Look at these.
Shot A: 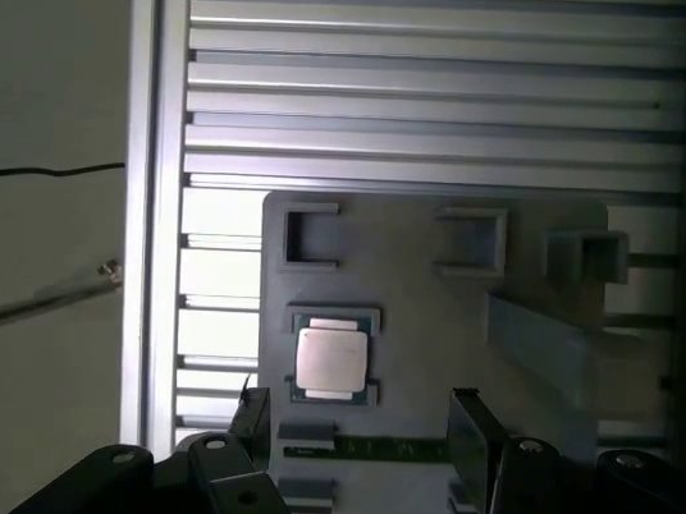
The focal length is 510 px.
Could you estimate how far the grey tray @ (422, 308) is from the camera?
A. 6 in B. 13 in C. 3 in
B.
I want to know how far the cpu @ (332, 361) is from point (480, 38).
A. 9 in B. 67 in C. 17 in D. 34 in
A.
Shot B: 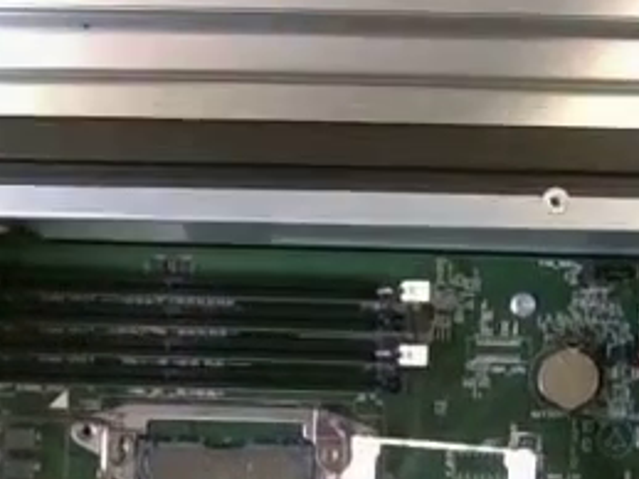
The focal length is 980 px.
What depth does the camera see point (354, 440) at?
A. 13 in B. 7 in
A.
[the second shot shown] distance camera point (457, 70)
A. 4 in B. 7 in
B.
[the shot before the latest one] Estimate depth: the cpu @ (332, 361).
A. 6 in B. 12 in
B.
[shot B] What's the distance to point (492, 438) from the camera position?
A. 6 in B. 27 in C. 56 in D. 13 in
D.
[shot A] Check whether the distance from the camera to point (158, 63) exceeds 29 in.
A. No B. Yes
A.
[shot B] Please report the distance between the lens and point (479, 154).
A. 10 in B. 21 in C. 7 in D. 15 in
C.
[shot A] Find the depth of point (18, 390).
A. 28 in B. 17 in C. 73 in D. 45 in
D.
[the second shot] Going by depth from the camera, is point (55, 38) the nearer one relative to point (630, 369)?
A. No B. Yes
B.
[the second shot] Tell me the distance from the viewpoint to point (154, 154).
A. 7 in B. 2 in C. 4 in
A.
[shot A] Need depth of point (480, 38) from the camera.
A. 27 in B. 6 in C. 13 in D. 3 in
C.
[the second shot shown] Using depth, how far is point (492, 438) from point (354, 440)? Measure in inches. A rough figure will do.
2 in
